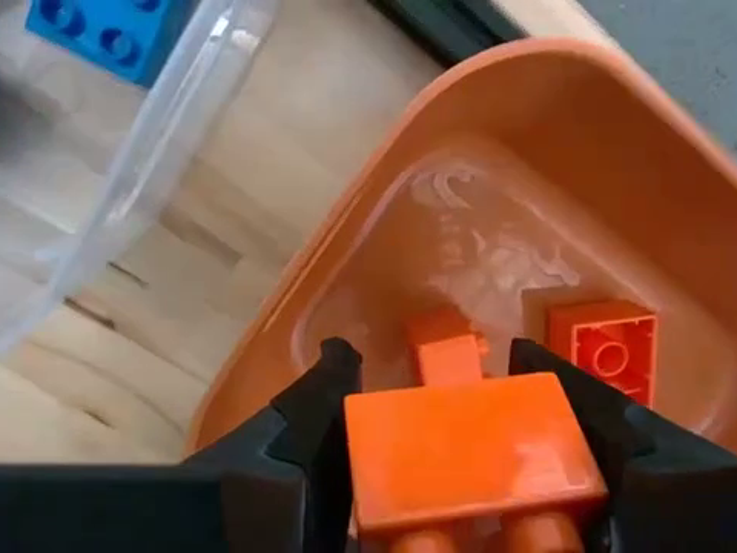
The depth of the spot at (493, 392) is 74 mm.
Out of the orange block at pixel (461, 446) and the spot at (214, 60), closest to the camera is the orange block at pixel (461, 446).
Measured from the camera, the spot at (212, 33) is 165 mm away.
